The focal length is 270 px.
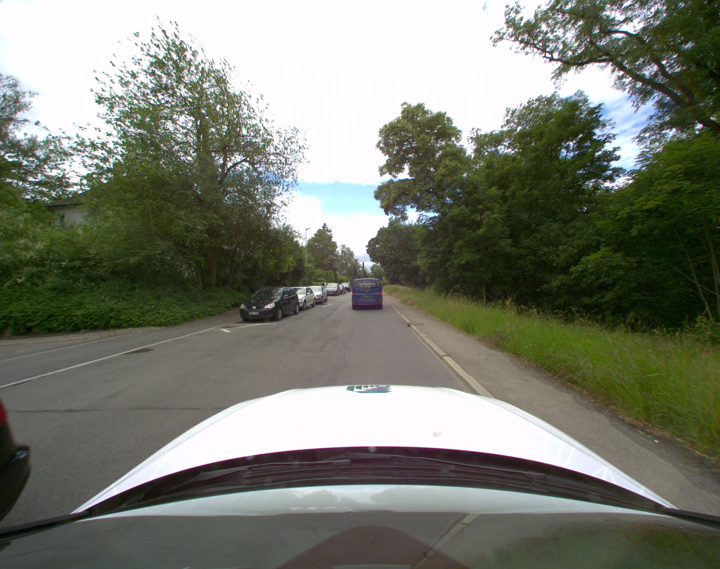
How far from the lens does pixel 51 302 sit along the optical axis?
8809mm

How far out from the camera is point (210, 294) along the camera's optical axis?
43.7ft

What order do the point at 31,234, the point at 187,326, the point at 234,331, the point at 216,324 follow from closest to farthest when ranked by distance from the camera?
the point at 234,331, the point at 187,326, the point at 216,324, the point at 31,234

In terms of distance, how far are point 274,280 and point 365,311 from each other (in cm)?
1259

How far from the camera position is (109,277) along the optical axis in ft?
33.4

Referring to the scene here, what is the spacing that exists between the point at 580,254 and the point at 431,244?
8.85m

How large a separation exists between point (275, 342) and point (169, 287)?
7276 millimetres

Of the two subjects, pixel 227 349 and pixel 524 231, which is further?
pixel 524 231

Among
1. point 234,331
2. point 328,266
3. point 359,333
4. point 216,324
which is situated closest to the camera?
point 359,333

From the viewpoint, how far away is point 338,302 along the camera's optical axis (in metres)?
21.9

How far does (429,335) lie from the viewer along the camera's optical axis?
7.49 metres

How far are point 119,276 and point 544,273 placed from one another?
2057 centimetres

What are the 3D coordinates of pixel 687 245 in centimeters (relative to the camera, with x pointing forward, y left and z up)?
(1075, -1286, 148)

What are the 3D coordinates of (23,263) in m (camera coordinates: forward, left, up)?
(9.25, 11.74, 0.67)

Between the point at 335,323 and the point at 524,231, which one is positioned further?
the point at 524,231

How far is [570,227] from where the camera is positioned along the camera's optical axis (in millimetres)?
14259

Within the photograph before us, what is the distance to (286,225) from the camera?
750 inches

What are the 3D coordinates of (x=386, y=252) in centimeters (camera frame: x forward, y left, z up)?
(3447, -271, 388)

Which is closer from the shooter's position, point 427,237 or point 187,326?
point 187,326

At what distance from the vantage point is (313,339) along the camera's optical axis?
749cm

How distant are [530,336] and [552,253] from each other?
12.5 metres

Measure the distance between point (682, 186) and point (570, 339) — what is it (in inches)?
330

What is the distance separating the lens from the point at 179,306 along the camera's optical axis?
1088cm
